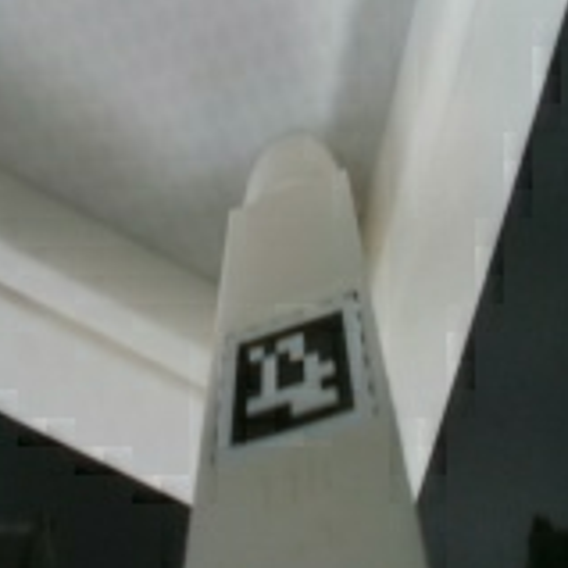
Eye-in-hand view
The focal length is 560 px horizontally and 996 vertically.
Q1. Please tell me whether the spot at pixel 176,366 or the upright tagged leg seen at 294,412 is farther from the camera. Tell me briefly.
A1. the spot at pixel 176,366

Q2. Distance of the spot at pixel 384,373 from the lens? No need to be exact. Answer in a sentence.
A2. The camera is 95mm from the spot at pixel 384,373.

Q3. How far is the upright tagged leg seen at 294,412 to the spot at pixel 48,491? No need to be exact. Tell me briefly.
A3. Around 137mm, point to point.

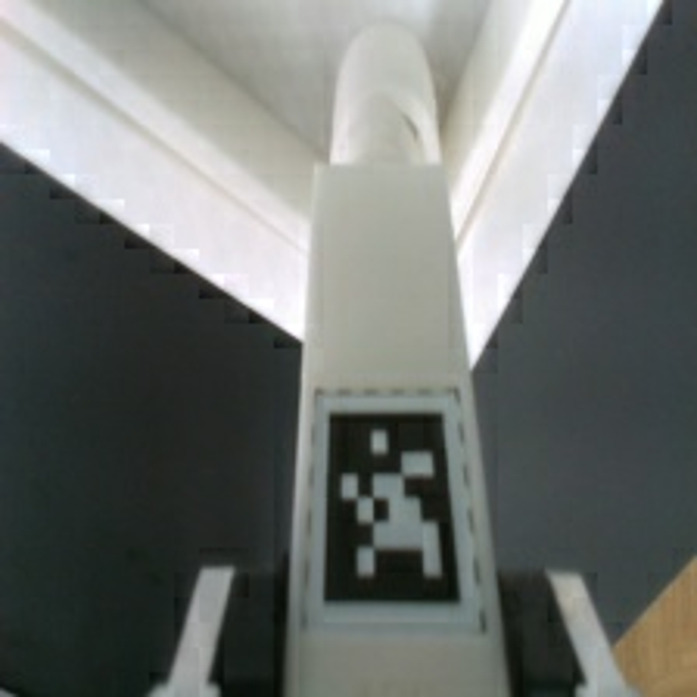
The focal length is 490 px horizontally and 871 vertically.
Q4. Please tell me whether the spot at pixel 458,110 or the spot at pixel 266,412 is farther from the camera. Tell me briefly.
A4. the spot at pixel 266,412

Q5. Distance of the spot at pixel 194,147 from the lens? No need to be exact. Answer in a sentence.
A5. The camera is 146mm from the spot at pixel 194,147.

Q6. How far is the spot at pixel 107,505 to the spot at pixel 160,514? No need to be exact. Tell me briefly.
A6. Around 27mm, point to point.

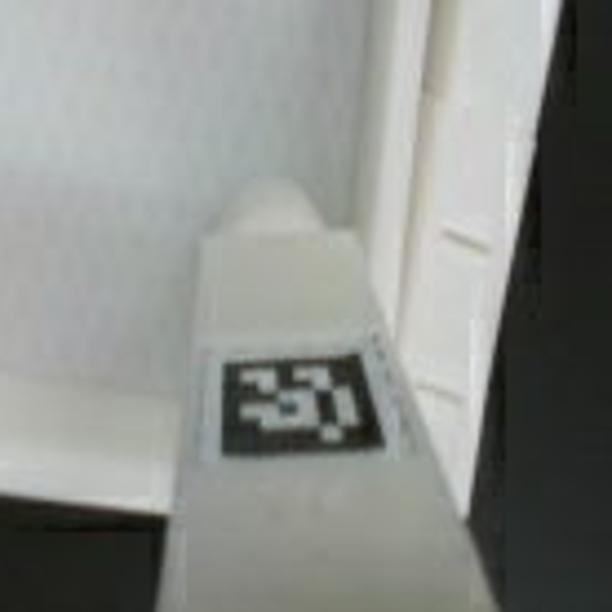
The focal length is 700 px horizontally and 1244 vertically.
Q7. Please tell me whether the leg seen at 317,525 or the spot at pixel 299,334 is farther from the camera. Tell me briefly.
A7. the spot at pixel 299,334

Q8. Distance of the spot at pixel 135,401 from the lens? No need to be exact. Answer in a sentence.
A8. The camera is 175mm from the spot at pixel 135,401.

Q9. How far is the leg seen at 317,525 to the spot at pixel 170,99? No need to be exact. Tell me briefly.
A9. Around 106mm, point to point.

